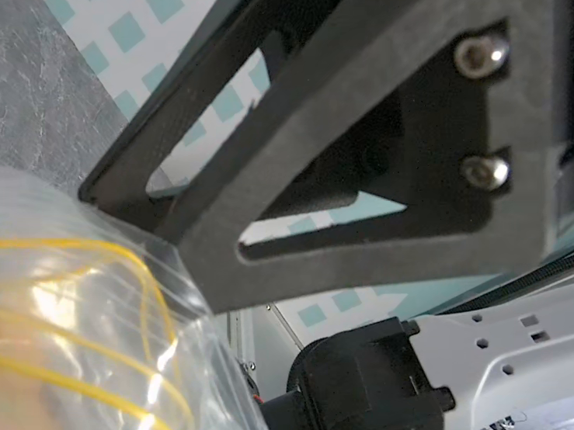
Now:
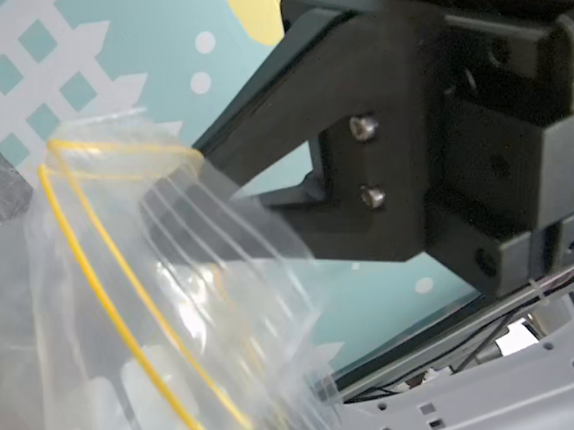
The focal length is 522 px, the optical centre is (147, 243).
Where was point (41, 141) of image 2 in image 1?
[122, 53]
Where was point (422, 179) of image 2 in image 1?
moved
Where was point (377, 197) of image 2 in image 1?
moved
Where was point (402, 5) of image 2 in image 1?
moved
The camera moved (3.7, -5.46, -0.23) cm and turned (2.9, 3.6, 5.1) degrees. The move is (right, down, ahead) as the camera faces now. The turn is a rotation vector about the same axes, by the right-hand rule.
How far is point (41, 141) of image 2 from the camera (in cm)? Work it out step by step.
In image 1: (122, 53)
Lens distortion: small, but non-square pixels can throw off triangulation
Estimated depth ≈ 57.5 cm
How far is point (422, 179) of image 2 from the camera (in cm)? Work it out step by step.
In image 1: it moved, so can't triangulate
Estimated depth ≈ 14.8 cm
